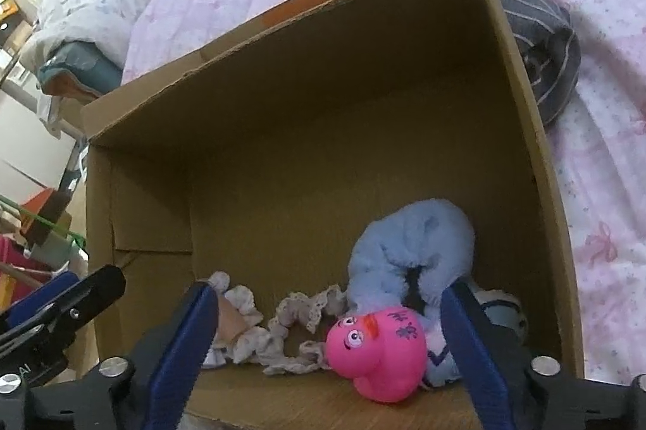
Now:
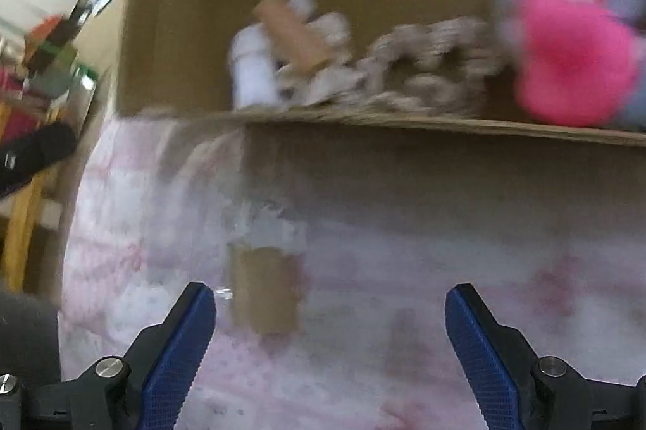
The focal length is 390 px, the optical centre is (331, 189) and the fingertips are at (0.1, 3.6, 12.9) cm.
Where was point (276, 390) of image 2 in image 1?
out of view
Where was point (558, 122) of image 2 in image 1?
[377, 404]
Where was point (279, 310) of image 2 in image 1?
out of view
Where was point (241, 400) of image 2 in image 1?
out of view
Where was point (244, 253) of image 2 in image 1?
out of view
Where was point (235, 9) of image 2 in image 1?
[175, 278]
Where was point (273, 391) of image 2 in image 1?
out of view
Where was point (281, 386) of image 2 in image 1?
out of view
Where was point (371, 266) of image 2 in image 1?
out of view
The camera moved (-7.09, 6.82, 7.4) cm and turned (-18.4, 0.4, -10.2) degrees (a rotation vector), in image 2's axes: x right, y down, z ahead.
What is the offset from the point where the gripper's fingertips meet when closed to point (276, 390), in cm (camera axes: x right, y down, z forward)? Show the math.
Same point in image 1: out of view, so can't triangulate
Estimated depth ~ 16.9 cm
Right of the camera ~ -2.7 cm
Down from the camera ~ 9.7 cm
Offset = (right, down, depth) - fingertips = (-2.7, 9.7, 16.9) - (0.1, 3.6, 12.9) = (-2.8, 6.1, 4.0) cm
Between the fingers? no
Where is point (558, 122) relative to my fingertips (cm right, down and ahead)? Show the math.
Same point in image 1: (377, 404)
Lens distortion: too large to triangulate
Estimated depth ~ 11.4 cm
Right of the camera ~ 7.6 cm
Down from the camera ~ -2.3 cm
Offset = (right, down, depth) - fingertips = (7.6, -2.3, 11.4) - (0.1, 3.6, 12.9) = (7.5, -5.9, -1.5) cm
Between the fingers? no
